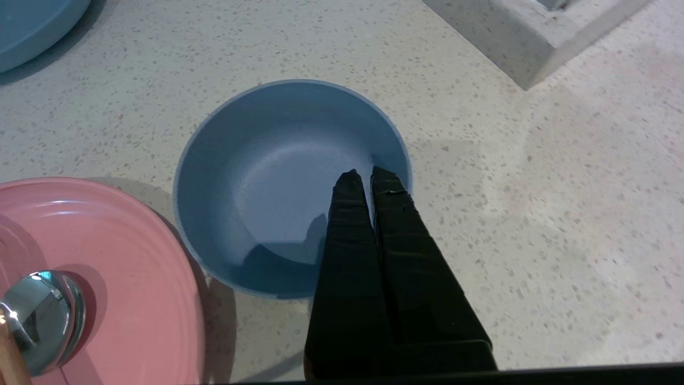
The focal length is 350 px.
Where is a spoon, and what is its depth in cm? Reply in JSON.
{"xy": [39, 314], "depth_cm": 18.3}
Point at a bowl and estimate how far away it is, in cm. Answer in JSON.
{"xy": [267, 181], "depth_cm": 21.3}
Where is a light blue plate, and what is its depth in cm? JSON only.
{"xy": [32, 21], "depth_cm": 26.4}
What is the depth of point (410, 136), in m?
0.231
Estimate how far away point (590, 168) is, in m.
0.219
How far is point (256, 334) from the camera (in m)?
0.195
